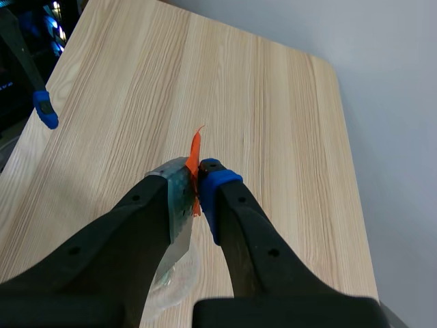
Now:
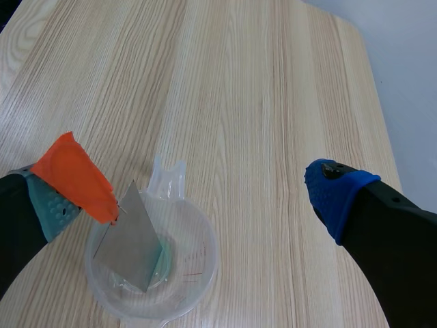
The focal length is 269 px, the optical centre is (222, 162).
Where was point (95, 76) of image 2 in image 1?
[111, 125]
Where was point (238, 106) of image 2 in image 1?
[224, 143]
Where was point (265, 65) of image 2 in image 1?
[247, 106]
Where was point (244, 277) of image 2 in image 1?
[225, 280]
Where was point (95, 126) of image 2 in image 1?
[111, 166]
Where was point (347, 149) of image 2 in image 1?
[315, 175]
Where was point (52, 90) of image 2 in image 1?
[79, 138]
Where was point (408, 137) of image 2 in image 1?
[381, 157]
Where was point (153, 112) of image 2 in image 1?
[155, 152]
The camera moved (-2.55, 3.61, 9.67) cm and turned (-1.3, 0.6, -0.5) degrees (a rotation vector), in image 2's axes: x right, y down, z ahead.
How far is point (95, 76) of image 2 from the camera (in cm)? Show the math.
Same point in image 1: (111, 125)
Lens distortion: small
Corrected for the turn = (111, 125) rotated by (1.3, -0.6, 0.5) degrees = (108, 118)
Shift in y = 118 - 76 = 42 px
Pixels from centre = 118 - 162 = -44 px
Depth = (focal length * move down - pixels from centre * move ahead) / shift = (269 * 3.61 - (-44) * 9.67) / 42 = (971.09 - (-425.48)) / 42 = 1396.57 / 42 = 33.3 cm
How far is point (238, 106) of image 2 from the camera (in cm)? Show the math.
Same point in image 1: (224, 143)
Lens distortion: small
Corrected for the turn = (224, 143) rotated by (1.3, -0.6, 0.5) degrees = (221, 137)
Shift in y = 137 - 106 = 31 px
Pixels from centre = 137 - 162 = -25 px
Depth = (focal length * move down - pixels from centre * move ahead) / shift = (269 * 3.61 - (-25) * 9.67) / 31 = (971.09 - (-241.75)) / 31 = 1212.84 / 31 = 39.1 cm
